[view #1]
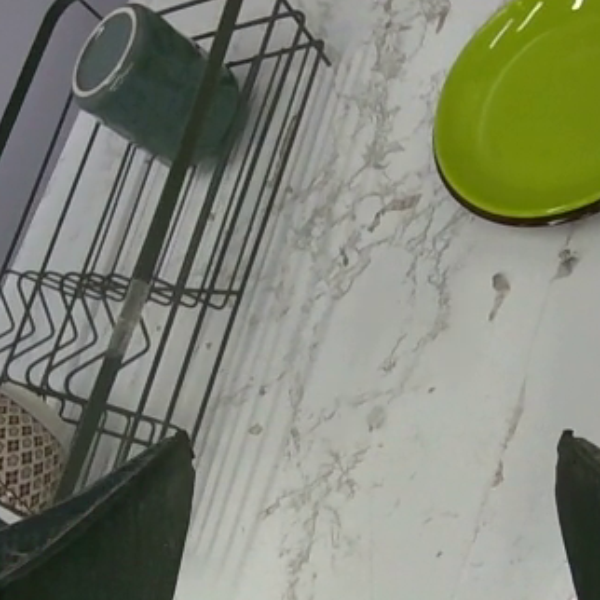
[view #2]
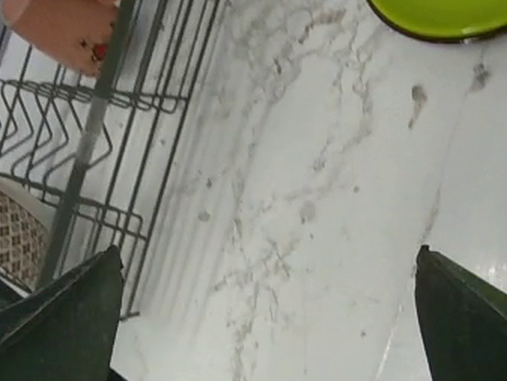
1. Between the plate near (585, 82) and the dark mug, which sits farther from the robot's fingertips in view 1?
the dark mug
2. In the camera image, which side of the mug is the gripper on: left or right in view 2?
right
